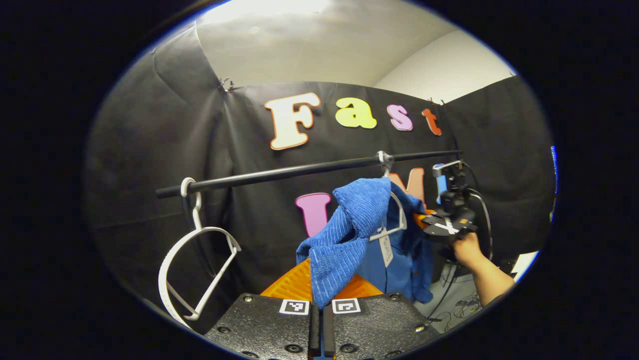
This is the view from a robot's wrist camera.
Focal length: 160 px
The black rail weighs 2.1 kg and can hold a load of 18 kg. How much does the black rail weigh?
The black rail weighs 2.1 kg.
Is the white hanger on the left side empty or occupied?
Empty
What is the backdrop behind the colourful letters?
Black fabric-like sheeting
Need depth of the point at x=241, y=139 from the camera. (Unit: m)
Looks like 0.634 m.
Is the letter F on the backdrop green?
No, it's pale with an orange edge.
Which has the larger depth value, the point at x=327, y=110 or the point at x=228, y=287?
It would be the point at x=327, y=110.
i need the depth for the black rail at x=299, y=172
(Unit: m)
Roughly 0.232 m.
